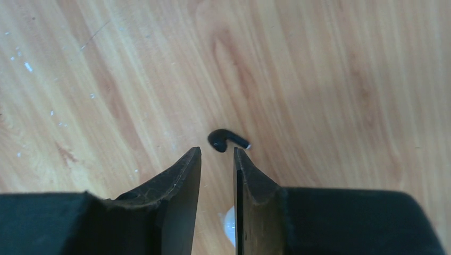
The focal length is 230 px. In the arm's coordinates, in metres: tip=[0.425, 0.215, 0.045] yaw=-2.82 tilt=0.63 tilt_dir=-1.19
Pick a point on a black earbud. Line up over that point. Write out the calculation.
Black earbud: pixel (219, 135)
Spot straight below the gripper: (217, 141)
Gap right in the picture: about 0.003 m
Gap up in the picture: about 0.005 m
Picture right, in the arm's axes = (cos(yaw), sin(yaw)) = (cos(-2.82), sin(-2.82)) = (-0.949, -0.316)
Picture up, in the arm's axes = (-sin(yaw), cos(yaw)) = (0.316, -0.949)
Move = gap right * picture right + gap up * picture up = 0.003 * (-0.949, -0.316) + 0.005 * (0.316, -0.949) = (-0.001, -0.006) m
New position = tip + move = (0.425, 0.215) + (-0.001, -0.006) = (0.424, 0.209) m
Length of the move = sqrt((-0.001)^2 + (-0.006)^2) = 0.006 m
Lined up before the move (within 0.02 m)? 0.006 < 0.02, so yes
